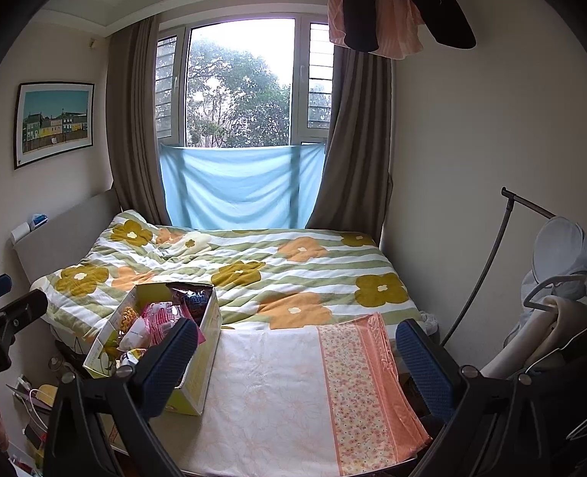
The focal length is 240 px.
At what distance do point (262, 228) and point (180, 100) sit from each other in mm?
1281

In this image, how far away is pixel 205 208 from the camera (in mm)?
1815

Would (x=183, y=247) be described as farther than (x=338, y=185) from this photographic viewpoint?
No

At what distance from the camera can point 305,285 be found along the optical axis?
1.070m

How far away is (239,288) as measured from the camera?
1.041 meters

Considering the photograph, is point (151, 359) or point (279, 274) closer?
point (151, 359)

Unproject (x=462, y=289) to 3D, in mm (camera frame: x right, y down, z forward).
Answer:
(711, 202, 778)

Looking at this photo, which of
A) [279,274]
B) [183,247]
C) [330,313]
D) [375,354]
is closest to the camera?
[375,354]

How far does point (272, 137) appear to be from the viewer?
1.679 metres

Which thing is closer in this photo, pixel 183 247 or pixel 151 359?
pixel 151 359

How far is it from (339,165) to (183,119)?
125.9 centimetres

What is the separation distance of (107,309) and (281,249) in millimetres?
1019

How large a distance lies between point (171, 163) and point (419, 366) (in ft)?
6.525

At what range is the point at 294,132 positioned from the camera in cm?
165.7

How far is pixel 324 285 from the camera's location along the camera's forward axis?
1.073 meters

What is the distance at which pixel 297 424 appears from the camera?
34.3 centimetres

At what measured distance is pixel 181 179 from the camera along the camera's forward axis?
170.3 centimetres

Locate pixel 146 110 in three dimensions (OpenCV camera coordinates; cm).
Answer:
(-107.4, -95.9, 128.2)

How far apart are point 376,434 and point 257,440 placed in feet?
0.744

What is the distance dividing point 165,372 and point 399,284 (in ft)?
3.718

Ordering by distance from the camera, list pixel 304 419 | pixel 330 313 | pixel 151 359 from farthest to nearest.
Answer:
1. pixel 330 313
2. pixel 304 419
3. pixel 151 359

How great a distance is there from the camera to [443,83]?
2.594 feet

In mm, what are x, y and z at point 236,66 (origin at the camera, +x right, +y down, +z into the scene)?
(-440, -1349, 1420)
